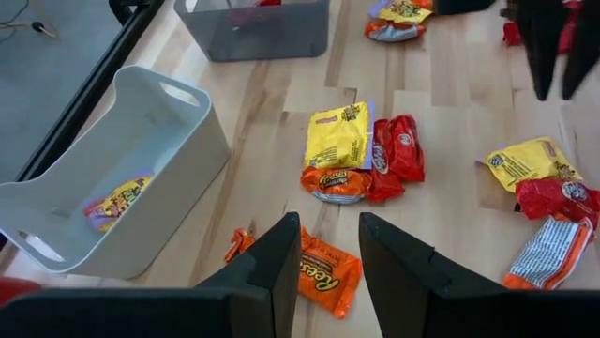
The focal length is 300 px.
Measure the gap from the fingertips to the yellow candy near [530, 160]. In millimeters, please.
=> roughly 268mm
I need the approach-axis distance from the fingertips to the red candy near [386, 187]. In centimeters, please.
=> 17.5cm along the approach axis.
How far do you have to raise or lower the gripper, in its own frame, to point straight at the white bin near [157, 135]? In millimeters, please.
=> It's 32mm down in the gripper's frame.
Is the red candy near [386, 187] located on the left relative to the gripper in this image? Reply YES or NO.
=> NO.
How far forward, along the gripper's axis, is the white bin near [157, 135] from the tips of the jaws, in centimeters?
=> 27.5cm ahead.
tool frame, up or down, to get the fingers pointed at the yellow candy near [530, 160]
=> Move down.
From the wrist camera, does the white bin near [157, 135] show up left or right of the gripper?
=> I'd say left.
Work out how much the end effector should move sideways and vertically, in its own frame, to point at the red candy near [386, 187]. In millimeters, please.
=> Move 71mm right and 59mm down.
